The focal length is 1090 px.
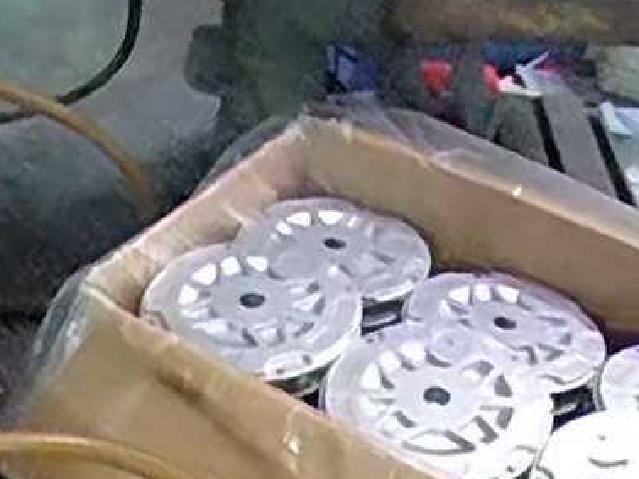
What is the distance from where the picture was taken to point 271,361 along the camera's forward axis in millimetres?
670

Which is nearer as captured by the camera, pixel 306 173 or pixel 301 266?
pixel 301 266

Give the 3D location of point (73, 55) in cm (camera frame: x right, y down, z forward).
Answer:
(-29.5, -22.2, 134.5)

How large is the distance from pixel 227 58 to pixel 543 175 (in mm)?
323

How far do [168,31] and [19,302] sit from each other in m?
0.474

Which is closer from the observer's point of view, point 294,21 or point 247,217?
point 247,217

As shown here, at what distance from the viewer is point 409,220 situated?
0.826m

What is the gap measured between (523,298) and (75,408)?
0.312 m

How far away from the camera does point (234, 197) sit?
0.806 metres

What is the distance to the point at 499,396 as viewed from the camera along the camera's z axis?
655mm

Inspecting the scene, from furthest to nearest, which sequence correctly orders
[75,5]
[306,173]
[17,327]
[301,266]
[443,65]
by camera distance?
[75,5] > [443,65] > [17,327] > [306,173] > [301,266]

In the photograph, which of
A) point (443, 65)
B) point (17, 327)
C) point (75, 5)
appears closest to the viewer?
point (17, 327)

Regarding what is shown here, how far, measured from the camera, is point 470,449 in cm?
62.8

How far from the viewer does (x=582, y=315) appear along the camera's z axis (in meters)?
0.758

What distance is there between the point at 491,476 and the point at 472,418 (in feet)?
0.136

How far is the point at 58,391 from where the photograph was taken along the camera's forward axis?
26.18 inches

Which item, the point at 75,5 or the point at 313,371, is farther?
the point at 75,5

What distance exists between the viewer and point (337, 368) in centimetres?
66.6

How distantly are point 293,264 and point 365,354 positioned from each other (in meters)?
0.102

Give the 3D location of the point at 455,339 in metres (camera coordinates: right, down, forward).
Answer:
(0.088, 0.065, 0.699)

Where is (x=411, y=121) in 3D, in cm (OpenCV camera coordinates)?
(7.4, -9.5, 87.0)

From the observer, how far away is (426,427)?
64.1cm

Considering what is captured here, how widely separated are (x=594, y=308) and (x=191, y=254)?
11.33 inches
